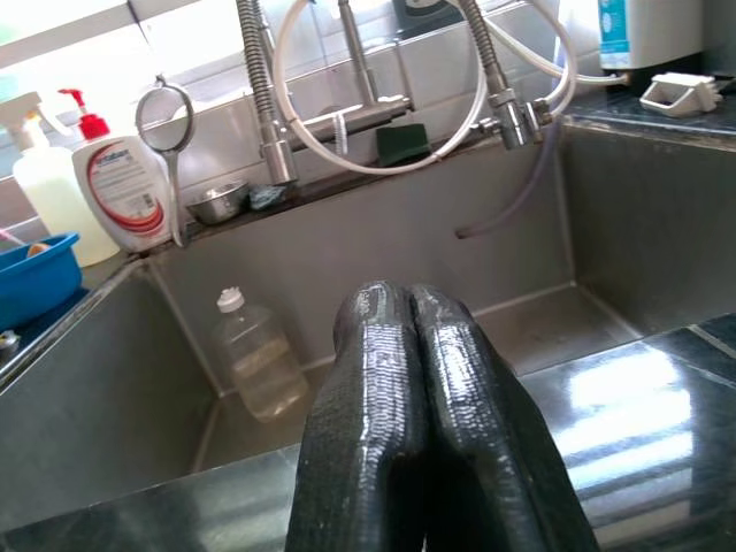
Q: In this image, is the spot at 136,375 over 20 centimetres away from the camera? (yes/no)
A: Yes.
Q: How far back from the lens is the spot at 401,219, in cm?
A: 56.9 centimetres from the camera.
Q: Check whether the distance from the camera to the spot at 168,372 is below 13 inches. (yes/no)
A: No.
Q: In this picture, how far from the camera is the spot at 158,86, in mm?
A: That's 549 millimetres.
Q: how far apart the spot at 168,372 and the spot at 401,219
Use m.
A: Estimated: 0.332 metres.
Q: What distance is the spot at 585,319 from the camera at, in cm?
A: 55.6 centimetres from the camera.
